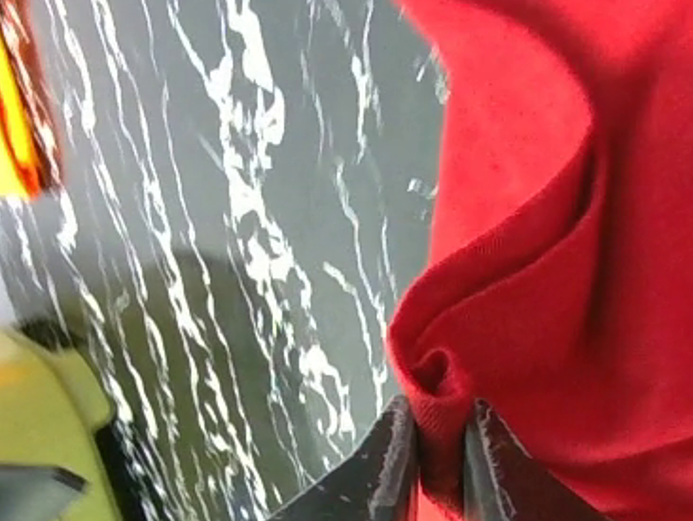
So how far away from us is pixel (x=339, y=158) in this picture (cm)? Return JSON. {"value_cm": 28.1}
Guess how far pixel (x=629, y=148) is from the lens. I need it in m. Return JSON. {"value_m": 0.167}
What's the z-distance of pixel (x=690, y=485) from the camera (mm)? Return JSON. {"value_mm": 173}
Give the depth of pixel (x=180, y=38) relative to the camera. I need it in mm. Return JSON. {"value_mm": 349}
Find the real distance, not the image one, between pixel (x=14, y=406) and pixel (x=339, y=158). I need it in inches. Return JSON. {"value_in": 16.4}
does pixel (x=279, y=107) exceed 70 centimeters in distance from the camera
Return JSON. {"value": false}
